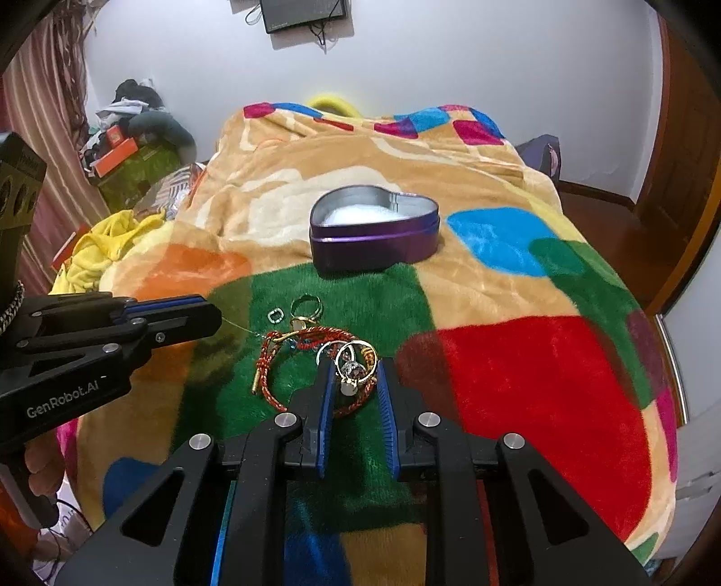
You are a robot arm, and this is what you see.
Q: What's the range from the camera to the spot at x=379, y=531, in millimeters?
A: 83
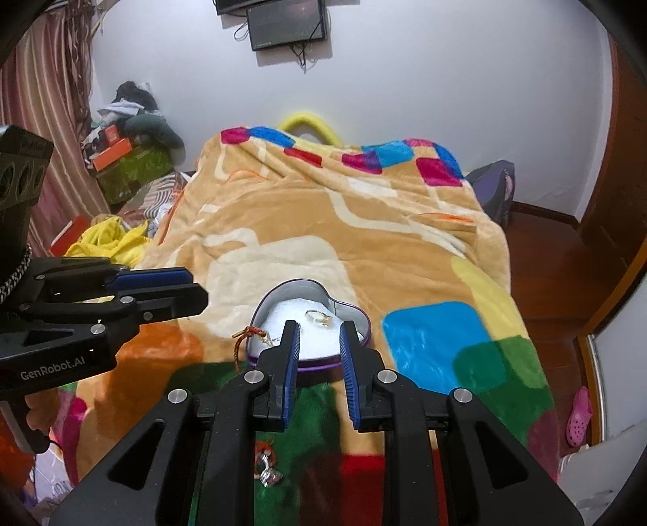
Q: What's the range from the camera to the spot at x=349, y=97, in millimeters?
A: 1089
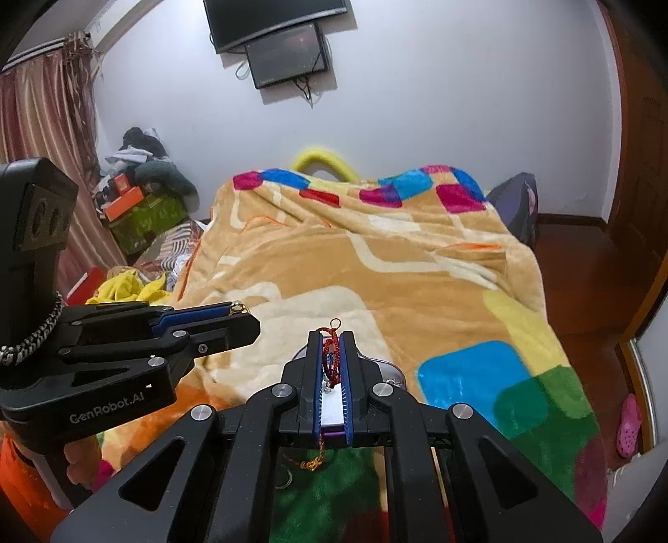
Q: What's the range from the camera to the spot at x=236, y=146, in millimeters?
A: 1340
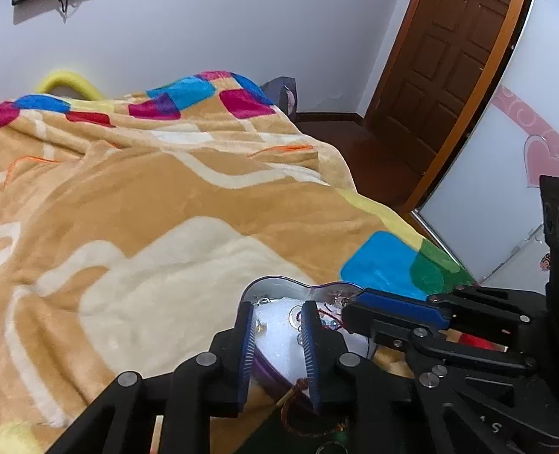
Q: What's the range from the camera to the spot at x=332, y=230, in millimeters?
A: 261
